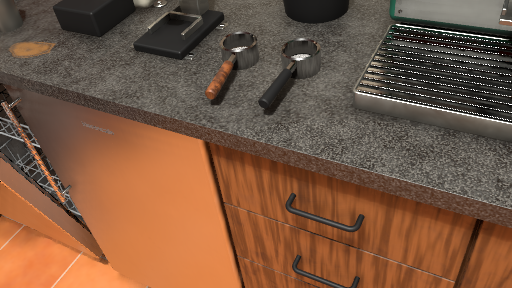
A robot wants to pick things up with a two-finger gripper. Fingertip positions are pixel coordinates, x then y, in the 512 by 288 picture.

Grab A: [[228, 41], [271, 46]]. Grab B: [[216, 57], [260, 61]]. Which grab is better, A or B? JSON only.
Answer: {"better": "B", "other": "slips"}

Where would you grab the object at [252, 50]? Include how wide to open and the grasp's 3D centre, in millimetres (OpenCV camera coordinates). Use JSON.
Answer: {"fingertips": [[214, 59], [256, 65]], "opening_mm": 84, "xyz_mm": [-38, -150, 851]}

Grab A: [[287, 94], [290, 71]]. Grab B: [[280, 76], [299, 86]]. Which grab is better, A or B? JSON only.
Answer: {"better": "B", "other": "too_narrow"}

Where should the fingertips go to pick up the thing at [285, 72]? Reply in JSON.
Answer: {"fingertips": [[275, 73], [305, 83]]}

